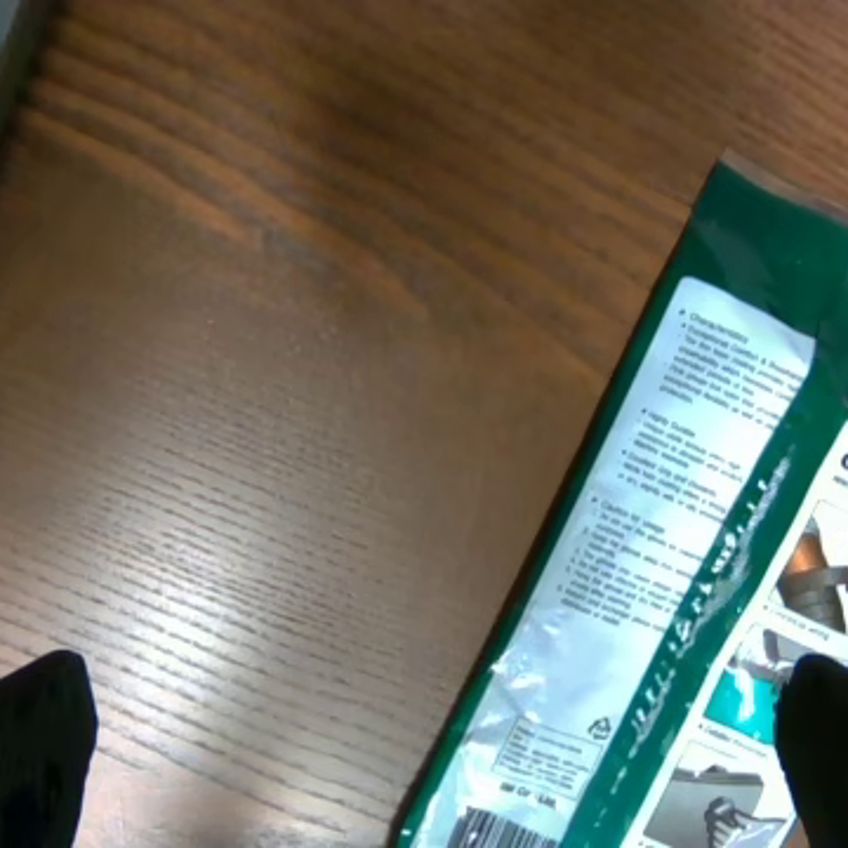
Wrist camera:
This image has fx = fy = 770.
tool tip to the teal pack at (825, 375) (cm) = 21.4
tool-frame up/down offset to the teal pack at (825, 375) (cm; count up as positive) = -2.5
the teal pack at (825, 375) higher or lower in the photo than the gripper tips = higher
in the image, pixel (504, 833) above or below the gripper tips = below
